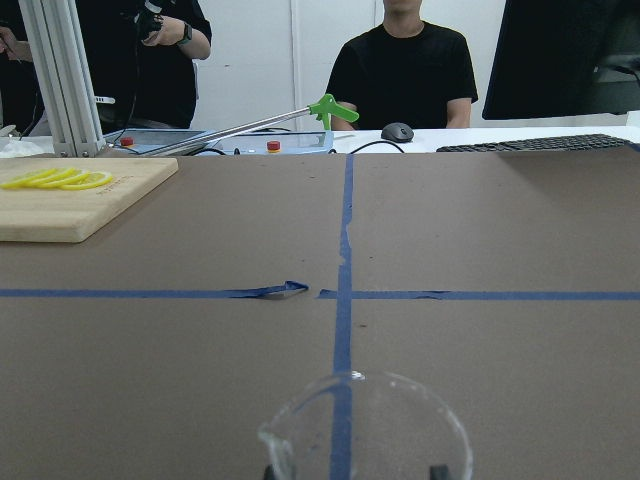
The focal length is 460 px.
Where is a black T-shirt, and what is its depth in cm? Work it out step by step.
Pixel: (403, 80)
Edge pixels: (330, 78), (472, 73)
Size in the image = √((472 - 330)² + (78 - 73)²) = 142 px
True size ≈ 48.2 cm
Distance = focal length · true size / size in the image = 460 · 48.2 / 142 = 156.1 cm
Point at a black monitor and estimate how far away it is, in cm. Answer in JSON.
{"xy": [567, 54], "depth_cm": 69.3}
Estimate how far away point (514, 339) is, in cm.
27.5
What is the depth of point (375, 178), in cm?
57.6
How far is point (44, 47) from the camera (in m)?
0.620
